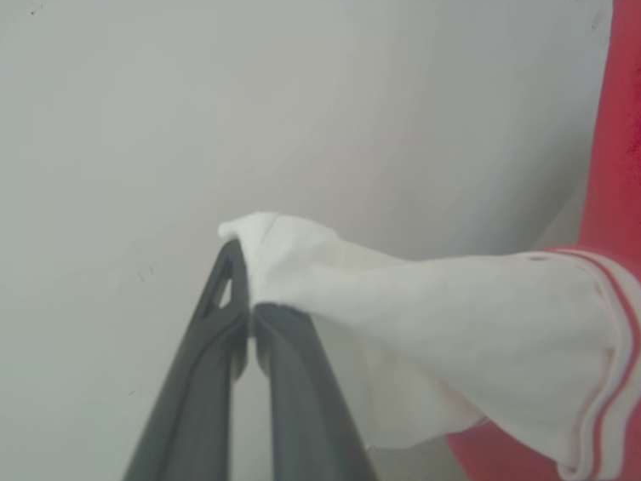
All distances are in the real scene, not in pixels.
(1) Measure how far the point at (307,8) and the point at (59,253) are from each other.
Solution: 10.6 inches
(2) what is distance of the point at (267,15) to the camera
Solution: 12.2 inches
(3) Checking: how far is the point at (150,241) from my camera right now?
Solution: 12.6 inches
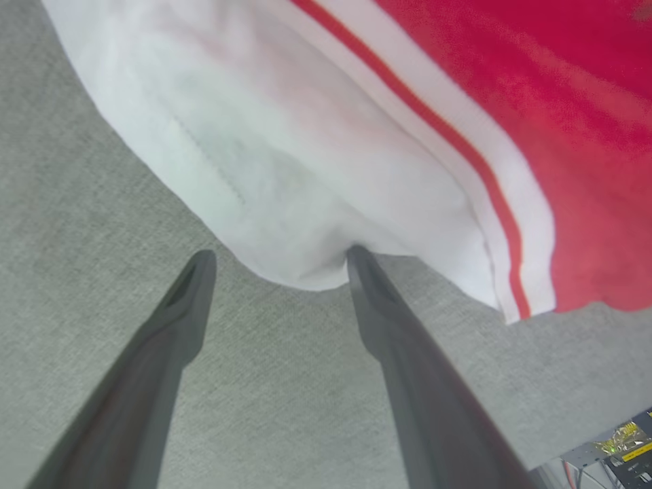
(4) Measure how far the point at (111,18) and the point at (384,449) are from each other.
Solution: 7.9 inches
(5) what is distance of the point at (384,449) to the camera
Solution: 6.5 inches
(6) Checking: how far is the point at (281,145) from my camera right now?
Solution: 3.7 inches
